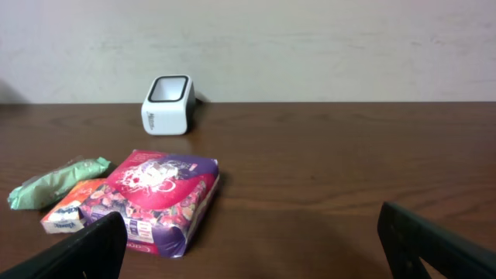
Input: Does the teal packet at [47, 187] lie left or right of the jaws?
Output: Left.
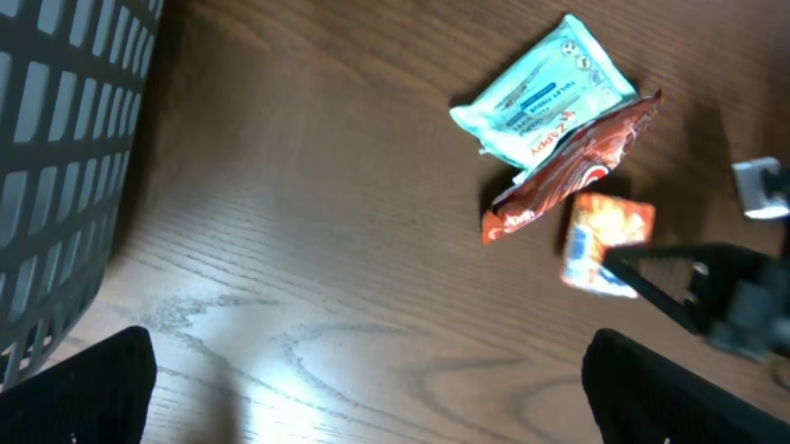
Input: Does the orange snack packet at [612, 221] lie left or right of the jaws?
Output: Right.
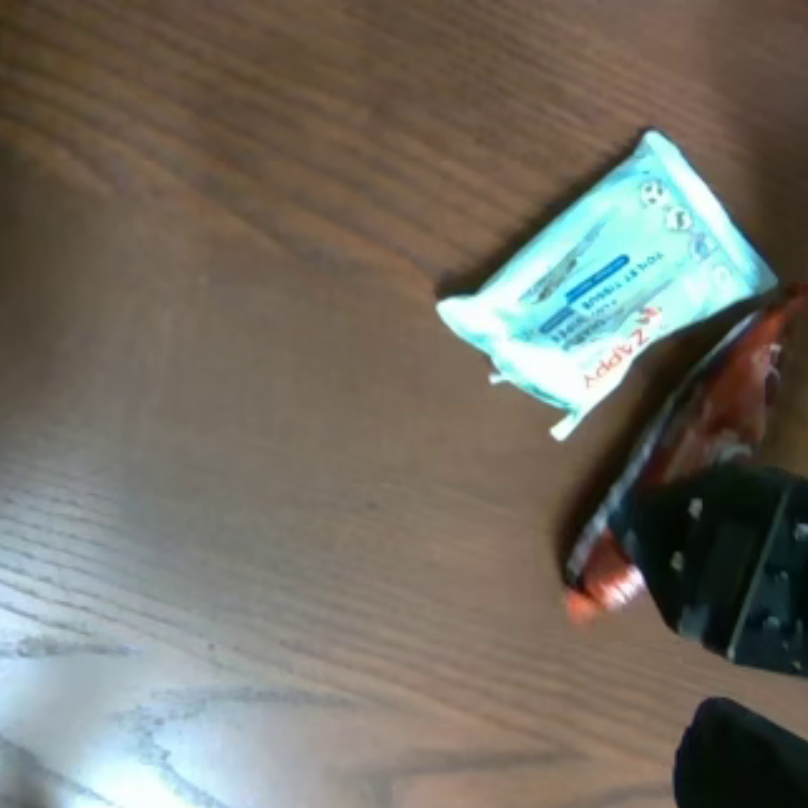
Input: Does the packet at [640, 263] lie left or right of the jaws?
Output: Right.
